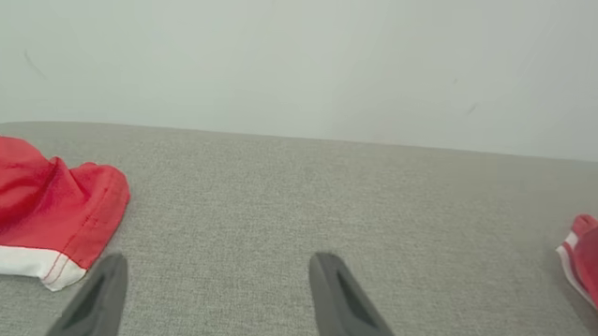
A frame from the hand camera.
Measure the straight-line distance from the surface at (169, 203) to the surface at (442, 213).

about 19.4cm

How far away from the viewer does the surface at (143, 45) sit?

about 59.9cm

From this vantage point, how far off is the surface at (404, 15)?

about 61.6cm

Answer this for the image: the surface at (443, 123) closer to the camera than the surface at (442, 213)?

no

camera to the surface at (169, 203) longer than camera to the surface at (563, 301)?

yes

The surface at (114, 28) — depth?

about 58.8cm

What's the distance between the surface at (114, 28) and the surface at (143, 45)?

about 4.1cm

